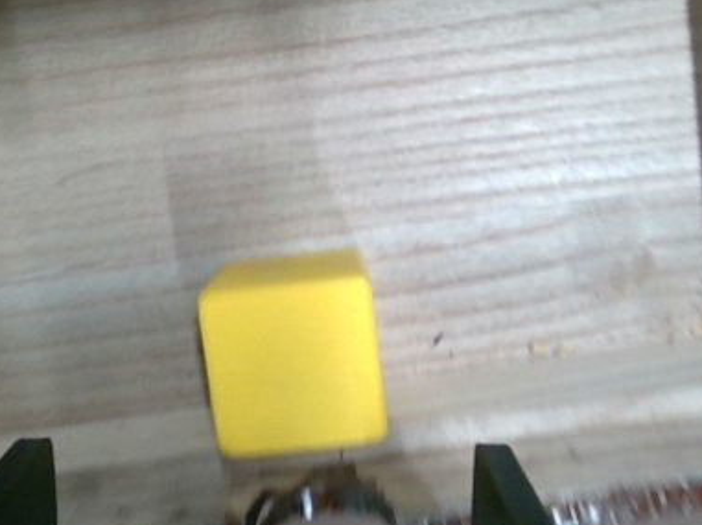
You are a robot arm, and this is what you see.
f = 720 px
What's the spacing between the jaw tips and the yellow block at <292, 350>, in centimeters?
4.2 centimeters
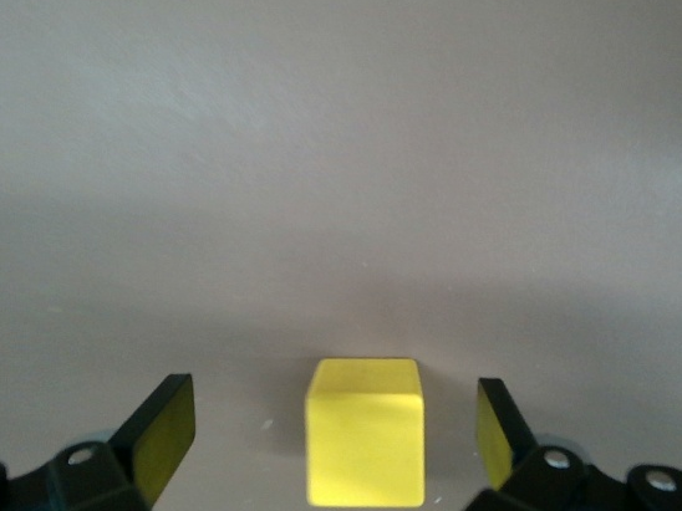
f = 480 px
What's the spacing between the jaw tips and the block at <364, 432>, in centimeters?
5.6 centimeters
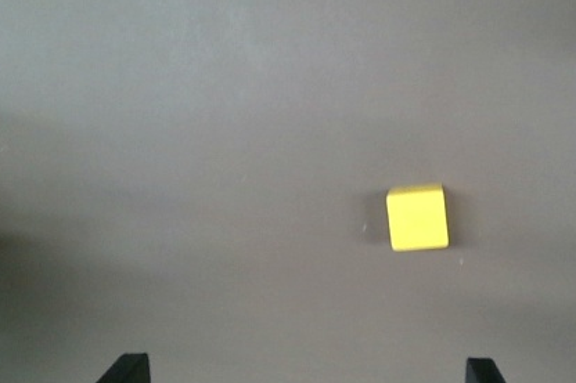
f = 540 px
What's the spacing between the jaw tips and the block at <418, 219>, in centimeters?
31.5 centimeters
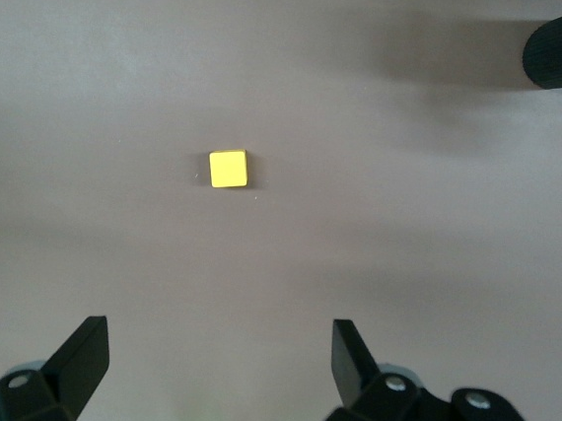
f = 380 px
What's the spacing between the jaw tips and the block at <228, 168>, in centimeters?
39.2 centimeters
